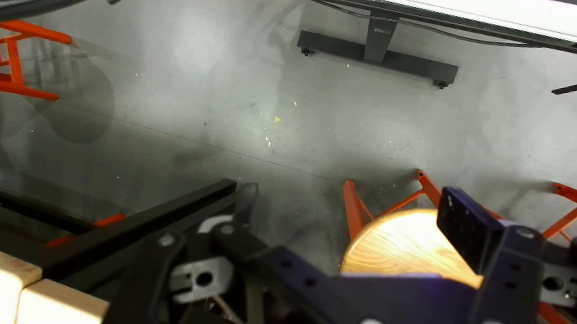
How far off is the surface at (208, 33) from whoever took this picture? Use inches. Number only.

55

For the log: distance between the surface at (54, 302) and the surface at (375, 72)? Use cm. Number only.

118

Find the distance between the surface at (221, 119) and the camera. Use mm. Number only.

1429

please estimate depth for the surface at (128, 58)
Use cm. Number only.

149

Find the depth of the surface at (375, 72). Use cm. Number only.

128

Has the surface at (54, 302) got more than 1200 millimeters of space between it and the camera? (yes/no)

No.

